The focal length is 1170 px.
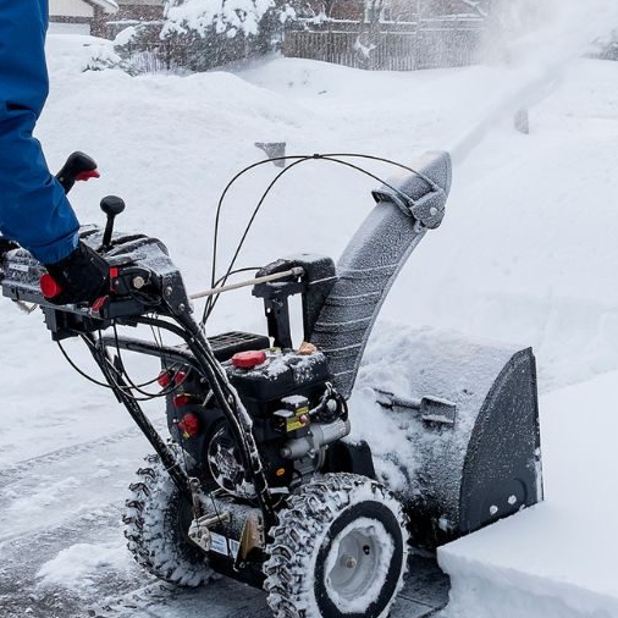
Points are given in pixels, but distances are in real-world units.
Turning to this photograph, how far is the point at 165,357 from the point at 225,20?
77.2 ft

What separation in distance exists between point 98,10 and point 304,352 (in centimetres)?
3393

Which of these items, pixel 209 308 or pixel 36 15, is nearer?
pixel 36 15

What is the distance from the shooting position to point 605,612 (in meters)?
3.34

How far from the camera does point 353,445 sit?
11.8 feet

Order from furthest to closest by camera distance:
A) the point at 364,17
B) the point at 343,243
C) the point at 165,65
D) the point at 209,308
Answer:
1. the point at 364,17
2. the point at 165,65
3. the point at 343,243
4. the point at 209,308

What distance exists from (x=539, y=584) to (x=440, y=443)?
20.6 inches

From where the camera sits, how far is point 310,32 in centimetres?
2788

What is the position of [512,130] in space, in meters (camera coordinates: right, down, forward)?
(2.47, -2.17, 14.02)

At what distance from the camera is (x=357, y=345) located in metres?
3.69

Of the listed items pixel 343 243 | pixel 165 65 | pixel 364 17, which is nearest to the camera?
pixel 343 243

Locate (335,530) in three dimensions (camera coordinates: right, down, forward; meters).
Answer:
(0.07, 0.60, 3.24)

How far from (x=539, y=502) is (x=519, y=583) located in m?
0.60

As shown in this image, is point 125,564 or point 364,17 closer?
point 125,564

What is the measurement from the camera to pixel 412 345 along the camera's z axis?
4.04 meters

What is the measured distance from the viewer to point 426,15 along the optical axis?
2789cm

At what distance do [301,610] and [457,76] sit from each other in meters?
20.5

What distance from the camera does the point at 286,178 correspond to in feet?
34.3

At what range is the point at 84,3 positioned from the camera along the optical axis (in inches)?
1403

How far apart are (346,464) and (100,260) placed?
124 cm

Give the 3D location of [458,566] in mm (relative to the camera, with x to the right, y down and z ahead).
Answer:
(459, 784, 3627)

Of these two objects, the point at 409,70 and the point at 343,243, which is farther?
the point at 409,70

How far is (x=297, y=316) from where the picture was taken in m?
6.96
